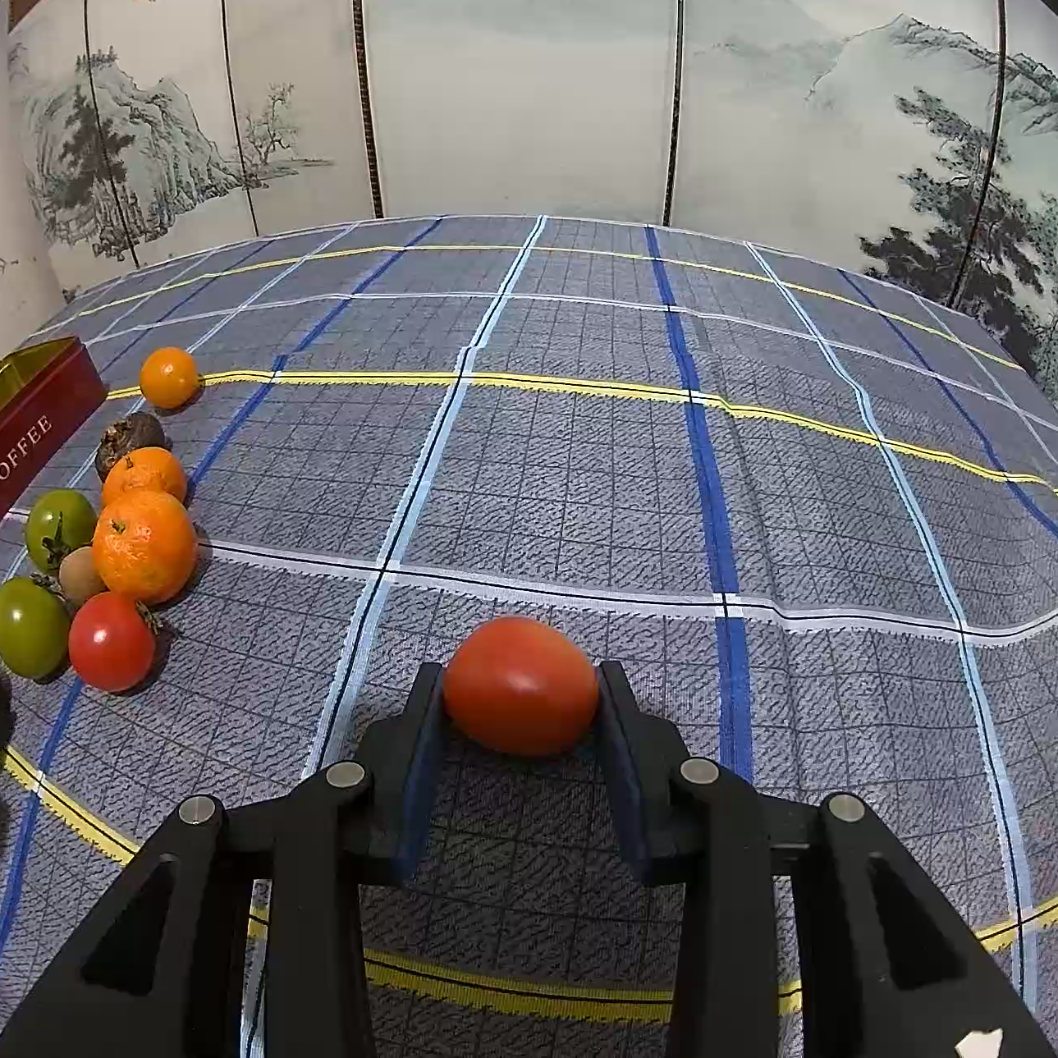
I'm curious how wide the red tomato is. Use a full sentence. Side to side, the width of the red tomato is about 3.4 centimeters.
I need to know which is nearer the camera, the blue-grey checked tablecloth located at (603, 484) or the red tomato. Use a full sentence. In the depth comparison of the blue-grey checked tablecloth and the red tomato, the closer one is the red tomato.
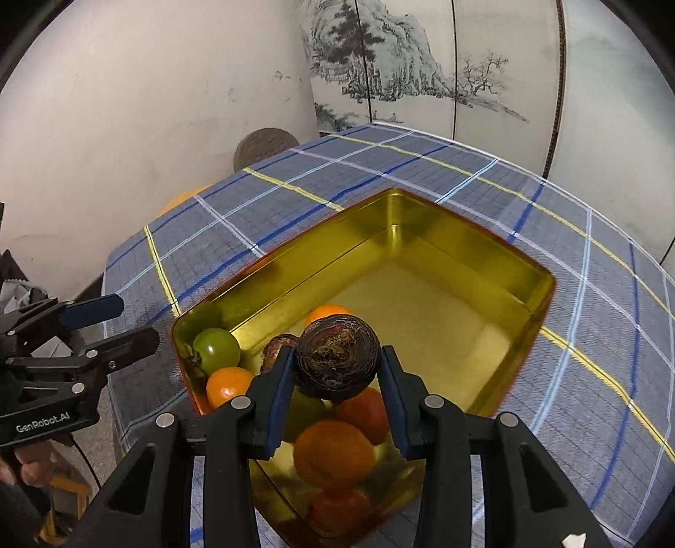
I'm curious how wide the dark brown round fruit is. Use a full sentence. Side to side, the width of the dark brown round fruit is about 3.7 centimeters.
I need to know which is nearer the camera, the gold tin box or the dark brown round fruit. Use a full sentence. In the depth comparison of the gold tin box and the dark brown round fruit, the closer one is the dark brown round fruit.
